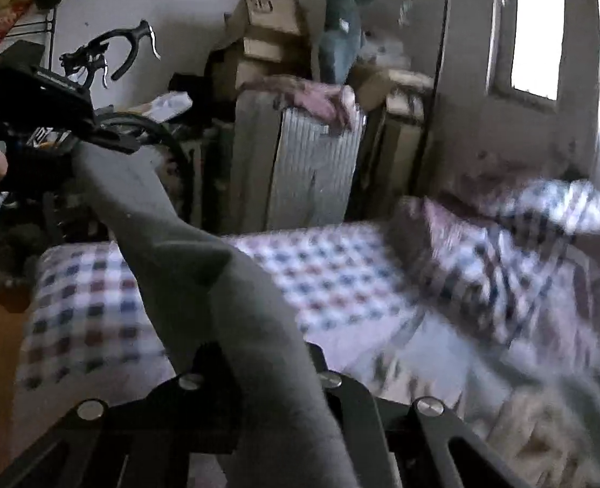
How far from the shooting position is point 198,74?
157.0 centimetres

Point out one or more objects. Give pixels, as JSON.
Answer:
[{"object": "grey garment", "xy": [243, 315]}]

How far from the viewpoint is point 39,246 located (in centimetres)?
103.2

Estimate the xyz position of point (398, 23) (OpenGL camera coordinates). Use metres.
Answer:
(0.496, 1.016, -1.267)

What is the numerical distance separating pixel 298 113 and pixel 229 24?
2.484ft

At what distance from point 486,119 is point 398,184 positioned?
0.49 m

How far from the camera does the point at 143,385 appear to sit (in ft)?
1.05

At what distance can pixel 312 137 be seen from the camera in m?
1.11

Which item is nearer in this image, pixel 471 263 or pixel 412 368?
pixel 412 368

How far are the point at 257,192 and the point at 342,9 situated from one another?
0.91 meters

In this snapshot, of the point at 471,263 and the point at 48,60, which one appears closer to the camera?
the point at 471,263

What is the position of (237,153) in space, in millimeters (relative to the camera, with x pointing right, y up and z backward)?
(-247, 364, -1290)

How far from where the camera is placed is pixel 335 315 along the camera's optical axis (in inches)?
20.63

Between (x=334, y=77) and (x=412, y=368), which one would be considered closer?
(x=412, y=368)

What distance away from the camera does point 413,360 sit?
450mm

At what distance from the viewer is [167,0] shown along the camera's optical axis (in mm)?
1292

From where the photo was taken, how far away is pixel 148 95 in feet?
4.88

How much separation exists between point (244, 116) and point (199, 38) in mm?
751
